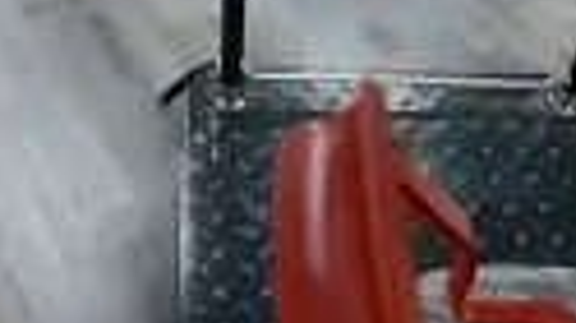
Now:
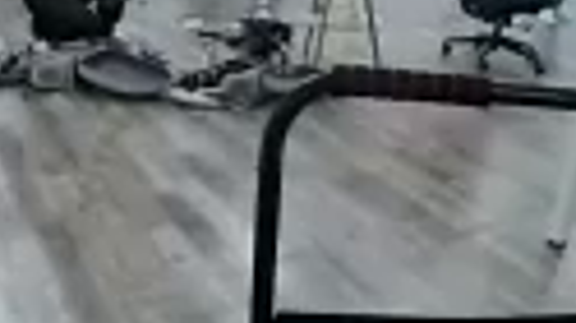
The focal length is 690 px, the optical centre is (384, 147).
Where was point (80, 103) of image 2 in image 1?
out of view
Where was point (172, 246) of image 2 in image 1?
out of view
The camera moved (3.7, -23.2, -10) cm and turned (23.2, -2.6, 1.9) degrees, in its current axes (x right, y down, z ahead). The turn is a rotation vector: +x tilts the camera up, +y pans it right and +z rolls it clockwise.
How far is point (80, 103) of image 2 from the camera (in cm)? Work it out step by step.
Same point in image 1: out of view, so can't triangulate
Depth ≈ 277.8 cm
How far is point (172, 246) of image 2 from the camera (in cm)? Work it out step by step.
Same point in image 1: out of view, so can't triangulate
Depth ≈ 188.6 cm
